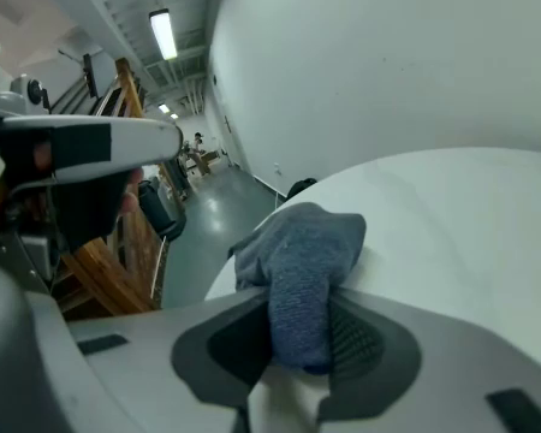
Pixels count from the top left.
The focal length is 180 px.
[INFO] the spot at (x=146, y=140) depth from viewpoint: 0.088 m.
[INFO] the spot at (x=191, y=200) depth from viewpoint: 3.137 m.
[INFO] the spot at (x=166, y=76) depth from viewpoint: 2.784 m.
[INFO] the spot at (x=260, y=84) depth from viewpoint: 1.193 m.
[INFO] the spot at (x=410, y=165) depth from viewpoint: 0.240 m.
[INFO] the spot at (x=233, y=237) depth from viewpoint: 1.765 m.
